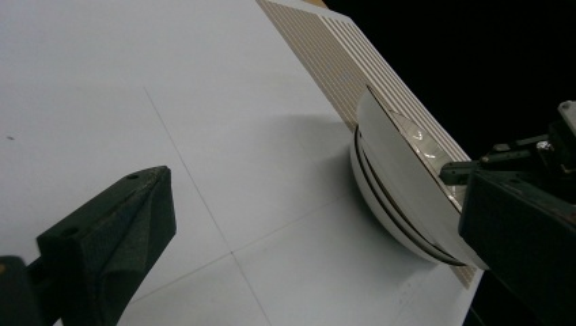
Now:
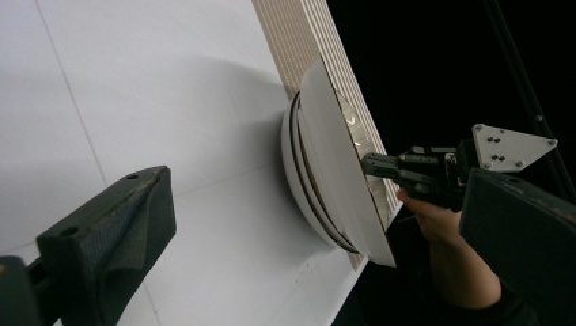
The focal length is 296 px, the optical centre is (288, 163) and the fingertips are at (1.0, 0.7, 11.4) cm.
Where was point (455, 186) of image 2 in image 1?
[561, 175]
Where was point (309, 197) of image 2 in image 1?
[392, 216]
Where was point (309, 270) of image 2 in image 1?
[412, 290]
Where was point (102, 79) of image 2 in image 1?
[204, 153]
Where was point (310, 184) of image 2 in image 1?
[389, 203]
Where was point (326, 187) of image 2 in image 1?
[405, 202]
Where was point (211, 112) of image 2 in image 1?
[285, 158]
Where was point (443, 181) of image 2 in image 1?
[543, 172]
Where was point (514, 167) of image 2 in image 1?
out of view
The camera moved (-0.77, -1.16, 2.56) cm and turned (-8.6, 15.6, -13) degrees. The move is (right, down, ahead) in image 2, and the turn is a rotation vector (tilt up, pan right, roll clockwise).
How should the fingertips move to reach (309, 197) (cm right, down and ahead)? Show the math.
In image 1: (392, 216)
Lens distortion: small
With the camera's turn undone = (392, 216) rotated by (8.6, -15.6, 13) degrees = (298, 181)
Shift in y = 181 - 197 = -16 px
Pixels from centre = 181 - 163 = 18 px
Depth = (focal length × move down - pixels from centre × move ahead) / shift = (296 × (-1.16) - 18 × 2.56) / (-16) = (-343.36 - 46.08) / (-16) = -389.44 / (-16) = 24.3 cm
Right of the camera = (x - centre x) × depth / focal length = (309 - 288) × 24.3 / 296 = 1.7 cm
Down from the camera = (y - centre y) × depth / focal length = (197 - 163) × 24.3 / 296 = 2.8 cm
From the fingertips = (right, down, depth) - fingertips = (1.7, 2.8, 24.3) - (1.0, 0.7, 11.4) = (0.7, 2.1, 12.9) cm
Is that point where the fingertips would close? no
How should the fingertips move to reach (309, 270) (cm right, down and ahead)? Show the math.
In image 1: (412, 290)
Lens distortion: small
With the camera's turn undone = (412, 290) rotated by (8.6, -15.6, 13) degrees = (299, 248)
Shift in y = 248 - 270 = -22 px
Pixels from centre = 248 - 163 = 85 px
Depth = (focal length × move down - pixels from centre × move ahead) / shift = (296 × (-1.16) - 85 × 2.56) / (-22) = (-343.36 - 217.6) / (-22) = -560.96 / (-22) = 25.5 cm
Right of the camera = (x - centre x) × depth / focal length = (309 - 288) × 25.5 / 296 = 1.8 cm
Down from the camera = (y - centre y) × depth / focal length = (270 - 163) × 25.5 / 296 = 9.2 cm
From the fingertips = (right, down, depth) - fingertips = (1.8, 9.2, 25.5) - (1.0, 0.7, 11.4) = (0.8, 8.5, 14.1) cm
Is that point where the fingertips would close? no
